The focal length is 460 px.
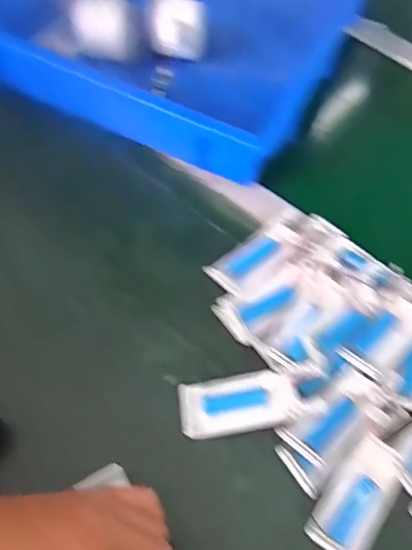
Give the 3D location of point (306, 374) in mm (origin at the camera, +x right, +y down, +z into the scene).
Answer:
(78, 77, 345)

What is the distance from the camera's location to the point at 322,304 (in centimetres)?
37.1

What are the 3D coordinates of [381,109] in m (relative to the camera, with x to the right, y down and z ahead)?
(0.244, -0.229, 0.631)

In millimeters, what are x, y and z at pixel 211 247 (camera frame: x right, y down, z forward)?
(6, -26, 447)

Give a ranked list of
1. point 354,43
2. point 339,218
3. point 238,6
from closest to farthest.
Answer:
point 354,43 < point 238,6 < point 339,218

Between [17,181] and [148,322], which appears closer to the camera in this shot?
[148,322]

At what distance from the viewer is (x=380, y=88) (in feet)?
1.992

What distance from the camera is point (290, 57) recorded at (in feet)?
2.177

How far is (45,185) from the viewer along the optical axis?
1.566 feet

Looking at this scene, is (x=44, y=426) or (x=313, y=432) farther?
(x=44, y=426)

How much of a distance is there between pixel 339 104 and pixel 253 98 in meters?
0.114

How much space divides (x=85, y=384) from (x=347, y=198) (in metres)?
0.509

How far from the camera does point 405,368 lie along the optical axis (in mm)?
362

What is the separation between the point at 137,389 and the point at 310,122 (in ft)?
1.355

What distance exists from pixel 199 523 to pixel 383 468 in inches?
6.21

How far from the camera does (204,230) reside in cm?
45.4

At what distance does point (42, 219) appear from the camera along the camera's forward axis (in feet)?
1.624

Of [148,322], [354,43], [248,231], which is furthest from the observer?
[354,43]

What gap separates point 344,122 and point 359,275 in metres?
0.333

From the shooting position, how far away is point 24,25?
0.650 metres

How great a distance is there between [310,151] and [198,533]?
0.505m

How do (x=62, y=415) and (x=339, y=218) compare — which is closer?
(x=62, y=415)

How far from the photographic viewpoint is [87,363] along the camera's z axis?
15.52 inches
